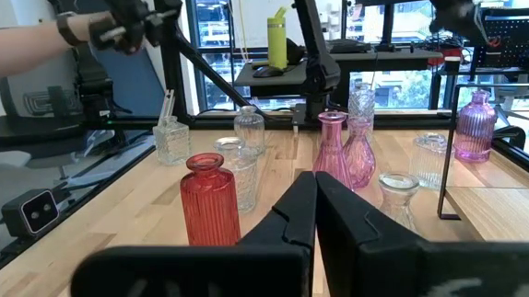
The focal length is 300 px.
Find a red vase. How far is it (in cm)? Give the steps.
Position in the image: (206, 186)
Opposite edges: (182, 203), (235, 197)
Apparent span = √((235 − 182)² + (203 − 197)²) = 53 px
Physical span ≈ 4.8 cm
Depth = focal length × physical span / apparent span = 300 × 4.8 / 53 = 27.2 cm
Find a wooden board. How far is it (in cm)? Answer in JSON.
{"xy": [133, 214], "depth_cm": 43.0}
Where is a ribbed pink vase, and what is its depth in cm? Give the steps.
Position in the image: (476, 123)
Opposite edges: (469, 162), (482, 90)
Apparent span = √((482 − 469)² + (162 − 90)²) = 73 px
Physical span ≈ 13.6 cm
Depth = focal length × physical span / apparent span = 300 × 13.6 / 73 = 55.9 cm
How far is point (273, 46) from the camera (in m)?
1.20
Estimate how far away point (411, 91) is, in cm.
249.4
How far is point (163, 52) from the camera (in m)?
0.72
